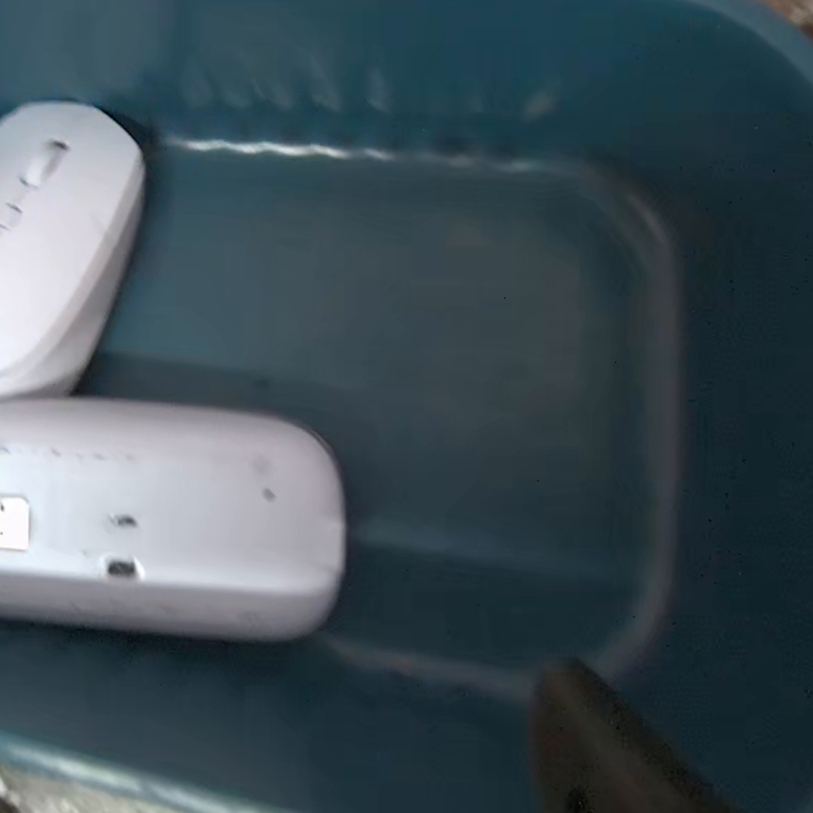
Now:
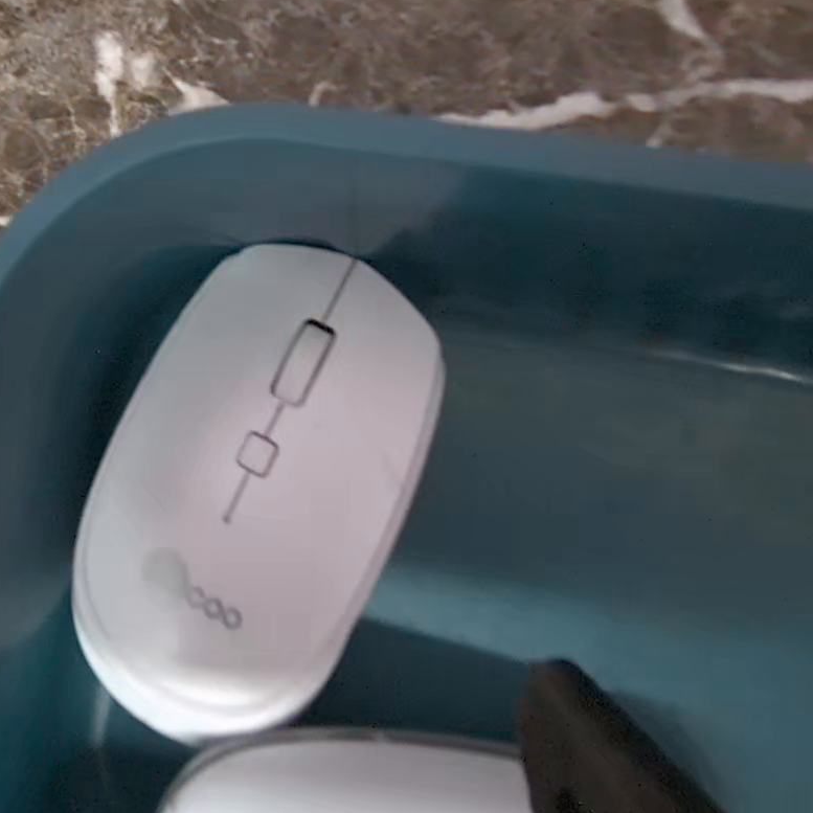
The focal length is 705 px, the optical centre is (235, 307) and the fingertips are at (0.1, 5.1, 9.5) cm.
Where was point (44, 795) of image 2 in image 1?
out of view
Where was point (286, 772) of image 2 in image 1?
[15, 407]
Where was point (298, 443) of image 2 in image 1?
[35, 208]
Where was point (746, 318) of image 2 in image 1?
[351, 114]
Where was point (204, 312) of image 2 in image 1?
out of view
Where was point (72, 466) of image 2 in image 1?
out of view
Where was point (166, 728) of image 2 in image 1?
out of view
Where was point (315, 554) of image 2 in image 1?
[45, 274]
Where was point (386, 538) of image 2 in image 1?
[94, 267]
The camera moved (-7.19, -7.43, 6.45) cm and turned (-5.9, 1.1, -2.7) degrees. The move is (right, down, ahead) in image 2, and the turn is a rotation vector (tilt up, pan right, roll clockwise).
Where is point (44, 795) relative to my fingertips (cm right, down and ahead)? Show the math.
Match in image 1: out of view, so can't triangulate
Depth ~ 14.6 cm
Right of the camera ~ -4.0 cm
Down from the camera ~ 9.5 cm
From the fingertips = (right, down, depth) - fingertips = (-4.0, 9.5, 14.6) - (0.1, 5.1, 9.5) = (-4.1, 4.4, 5.1) cm
Between the fingers? no
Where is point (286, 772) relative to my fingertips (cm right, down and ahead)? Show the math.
Match in image 1: (15, 407)
Lens distortion: small
Corrected for the turn = (15, 407) rotated by (5.9, -1.1, 2.7) degrees = (-1, 323)
Disparity in y = 323 - 772 = -449 px
Pixels from centre = 323 - 307 = 16 px
Depth = (focal length * move down - pixels from centre * move ahead) / disparity = (705 * (-7.43) - 16 * 6.45) / (-449) = (-5238.15 - 103.2) / (-449) = -5341.35 / (-449) = 11.9 cm
Right of the camera ~ 0.8 cm
Down from the camera ~ 7.3 cm
From the fingertips = (right, down, depth) - fingertips = (0.8, 7.3, 11.9) - (0.1, 5.1, 9.5) = (0.7, 2.2, 2.4) cm
Between the fingers? no
